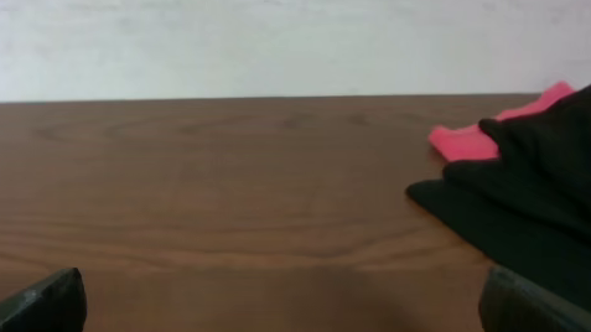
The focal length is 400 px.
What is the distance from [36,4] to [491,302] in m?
0.641

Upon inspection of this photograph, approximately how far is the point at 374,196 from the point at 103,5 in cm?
44.0

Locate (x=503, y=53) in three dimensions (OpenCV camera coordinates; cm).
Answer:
(30.2, -16.3, 58.8)

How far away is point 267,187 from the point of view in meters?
0.413

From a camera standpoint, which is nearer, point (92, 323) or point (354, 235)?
point (92, 323)

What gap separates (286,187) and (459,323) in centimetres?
19.9

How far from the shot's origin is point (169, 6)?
20.95 inches

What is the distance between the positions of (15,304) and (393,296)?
0.268 meters

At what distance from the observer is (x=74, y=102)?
0.603 meters

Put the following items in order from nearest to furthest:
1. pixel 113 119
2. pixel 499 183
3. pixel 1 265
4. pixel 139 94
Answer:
pixel 1 265, pixel 499 183, pixel 113 119, pixel 139 94

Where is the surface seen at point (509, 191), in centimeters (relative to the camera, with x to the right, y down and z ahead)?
(20.7, 2.4, 39.5)

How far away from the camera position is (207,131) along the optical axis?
0.517 metres

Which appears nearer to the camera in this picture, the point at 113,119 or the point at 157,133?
the point at 157,133

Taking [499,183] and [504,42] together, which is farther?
[504,42]

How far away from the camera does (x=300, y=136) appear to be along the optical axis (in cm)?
50.5

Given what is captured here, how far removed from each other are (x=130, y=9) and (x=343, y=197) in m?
0.390

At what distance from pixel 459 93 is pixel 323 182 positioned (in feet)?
1.049

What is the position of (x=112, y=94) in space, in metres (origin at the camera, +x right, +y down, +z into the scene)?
(-0.280, -0.109, 0.597)

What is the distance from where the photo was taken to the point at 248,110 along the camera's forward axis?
0.570 metres

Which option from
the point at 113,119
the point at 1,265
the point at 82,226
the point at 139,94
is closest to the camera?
the point at 1,265

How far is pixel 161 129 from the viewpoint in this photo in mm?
524

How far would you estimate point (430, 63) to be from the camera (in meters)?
0.591

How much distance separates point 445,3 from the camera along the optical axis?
0.549 m
